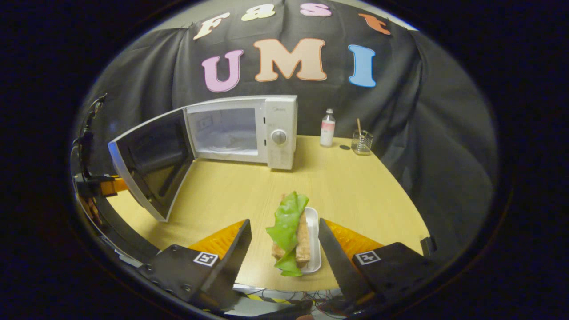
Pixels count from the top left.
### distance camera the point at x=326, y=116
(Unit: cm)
58 centimeters, roughly.

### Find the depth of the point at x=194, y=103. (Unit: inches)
26 inches.

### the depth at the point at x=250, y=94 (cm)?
Somewhere near 66 centimeters.

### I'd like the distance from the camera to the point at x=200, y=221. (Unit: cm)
Looks like 28 centimeters.

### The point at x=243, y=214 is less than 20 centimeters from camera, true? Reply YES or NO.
NO.

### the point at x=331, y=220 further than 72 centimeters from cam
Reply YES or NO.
NO.

